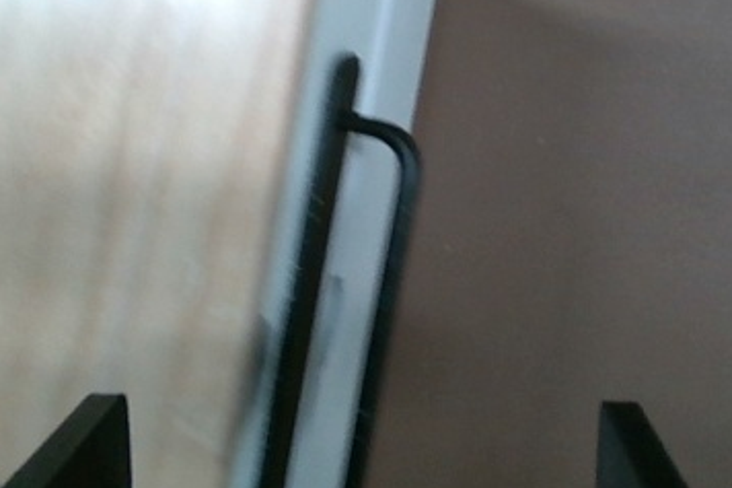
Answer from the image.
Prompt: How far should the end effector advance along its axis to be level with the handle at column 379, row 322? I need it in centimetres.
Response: 11.1 centimetres

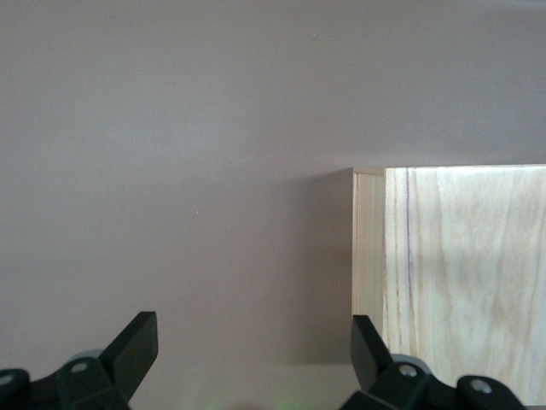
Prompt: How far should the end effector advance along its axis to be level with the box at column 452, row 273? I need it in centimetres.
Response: 28.1 centimetres

